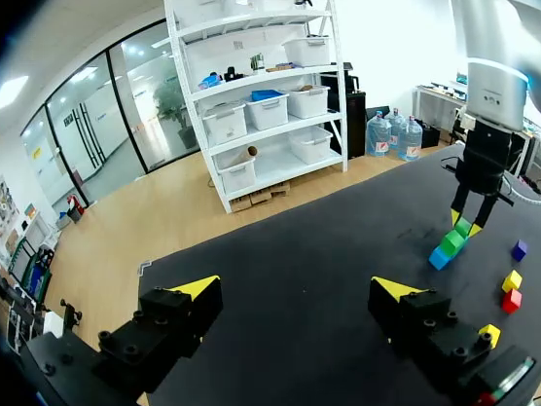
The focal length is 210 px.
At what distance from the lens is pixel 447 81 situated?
1756 mm

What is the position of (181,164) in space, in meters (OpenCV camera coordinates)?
(-1.323, -0.567, 2.790)

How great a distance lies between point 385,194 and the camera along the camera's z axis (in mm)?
424

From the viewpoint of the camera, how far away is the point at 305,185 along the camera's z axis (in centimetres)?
176.9

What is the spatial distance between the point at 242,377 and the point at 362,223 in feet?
1.128

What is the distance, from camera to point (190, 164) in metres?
2.705

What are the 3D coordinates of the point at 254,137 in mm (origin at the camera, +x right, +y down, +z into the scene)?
(-120, -458, 1395)

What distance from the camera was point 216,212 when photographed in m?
1.736

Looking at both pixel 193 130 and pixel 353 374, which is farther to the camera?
pixel 193 130

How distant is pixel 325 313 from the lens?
0.258 meters

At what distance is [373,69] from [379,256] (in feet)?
7.602

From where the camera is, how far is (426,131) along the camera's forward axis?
68.29 inches

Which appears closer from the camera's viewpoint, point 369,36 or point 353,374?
point 353,374

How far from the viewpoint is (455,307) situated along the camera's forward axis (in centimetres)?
18.6

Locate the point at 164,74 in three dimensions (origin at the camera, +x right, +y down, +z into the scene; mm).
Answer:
(-1509, -1739, 2138)

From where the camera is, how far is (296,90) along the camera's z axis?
5.163 ft

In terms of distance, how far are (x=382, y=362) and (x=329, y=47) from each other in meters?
1.640

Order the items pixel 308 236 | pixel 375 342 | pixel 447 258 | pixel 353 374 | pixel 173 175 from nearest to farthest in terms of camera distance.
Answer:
pixel 353 374 → pixel 375 342 → pixel 447 258 → pixel 308 236 → pixel 173 175

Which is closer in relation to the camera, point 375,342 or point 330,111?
point 375,342

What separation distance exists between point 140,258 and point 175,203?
2.320 ft

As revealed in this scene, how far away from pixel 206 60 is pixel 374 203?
1.703 m

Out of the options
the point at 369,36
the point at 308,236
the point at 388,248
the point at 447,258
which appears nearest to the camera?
the point at 447,258

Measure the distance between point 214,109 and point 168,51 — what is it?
1.783 metres
